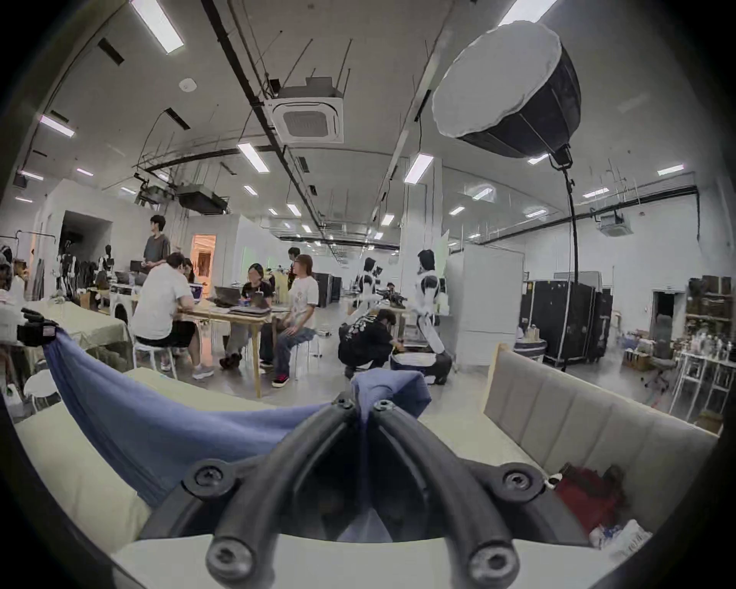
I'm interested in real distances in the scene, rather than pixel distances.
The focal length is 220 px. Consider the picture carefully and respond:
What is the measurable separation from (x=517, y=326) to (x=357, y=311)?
2.602 meters

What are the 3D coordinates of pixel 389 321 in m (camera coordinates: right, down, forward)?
(0.244, 0.309, 2.456)

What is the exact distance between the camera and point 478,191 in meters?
6.159

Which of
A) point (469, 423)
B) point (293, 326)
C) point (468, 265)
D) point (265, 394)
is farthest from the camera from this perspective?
point (468, 265)

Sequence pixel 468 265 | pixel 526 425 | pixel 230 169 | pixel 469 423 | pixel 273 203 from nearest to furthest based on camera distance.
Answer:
pixel 526 425 → pixel 469 423 → pixel 468 265 → pixel 230 169 → pixel 273 203

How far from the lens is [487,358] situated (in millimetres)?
2773

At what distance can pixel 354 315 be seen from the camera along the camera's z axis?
3749 millimetres

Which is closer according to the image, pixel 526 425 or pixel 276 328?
pixel 526 425

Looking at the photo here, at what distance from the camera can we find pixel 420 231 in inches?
224.07

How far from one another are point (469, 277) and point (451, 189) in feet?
15.459

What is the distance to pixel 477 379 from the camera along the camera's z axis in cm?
242.7

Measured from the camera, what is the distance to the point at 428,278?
2278 mm

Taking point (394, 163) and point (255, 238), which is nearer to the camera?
point (394, 163)

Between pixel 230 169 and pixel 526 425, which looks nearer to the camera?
pixel 526 425

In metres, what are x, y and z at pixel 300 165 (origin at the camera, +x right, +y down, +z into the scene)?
(-2.238, -4.290, 6.208)

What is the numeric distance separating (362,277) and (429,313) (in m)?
1.614

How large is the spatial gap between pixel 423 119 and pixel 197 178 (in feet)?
23.174

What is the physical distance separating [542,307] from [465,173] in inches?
196.17

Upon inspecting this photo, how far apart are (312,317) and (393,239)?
257.00 inches

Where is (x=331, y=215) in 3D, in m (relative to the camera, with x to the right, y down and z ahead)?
(-1.507, -3.288, 8.573)

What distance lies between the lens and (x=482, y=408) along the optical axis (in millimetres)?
938

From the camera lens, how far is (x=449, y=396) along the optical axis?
2.010m

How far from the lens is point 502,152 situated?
0.738 metres
